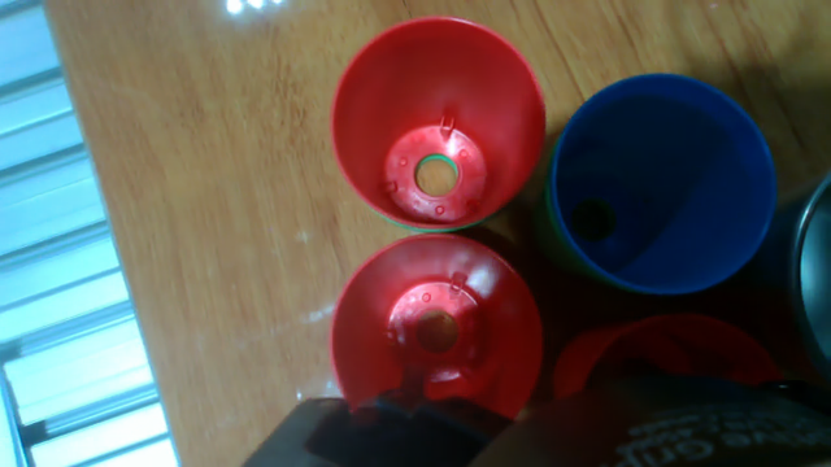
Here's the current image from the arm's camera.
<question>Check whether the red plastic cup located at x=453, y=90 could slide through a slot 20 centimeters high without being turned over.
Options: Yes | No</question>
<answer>Yes</answer>
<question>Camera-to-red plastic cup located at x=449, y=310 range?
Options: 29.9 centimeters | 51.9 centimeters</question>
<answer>29.9 centimeters</answer>
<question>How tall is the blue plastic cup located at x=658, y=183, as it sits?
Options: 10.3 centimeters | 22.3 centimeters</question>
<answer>10.3 centimeters</answer>
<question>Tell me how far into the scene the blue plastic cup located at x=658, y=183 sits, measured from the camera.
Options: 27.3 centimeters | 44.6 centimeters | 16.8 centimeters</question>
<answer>27.3 centimeters</answer>
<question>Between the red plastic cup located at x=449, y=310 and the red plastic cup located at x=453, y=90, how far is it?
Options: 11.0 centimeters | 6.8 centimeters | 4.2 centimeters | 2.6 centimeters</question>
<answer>11.0 centimeters</answer>
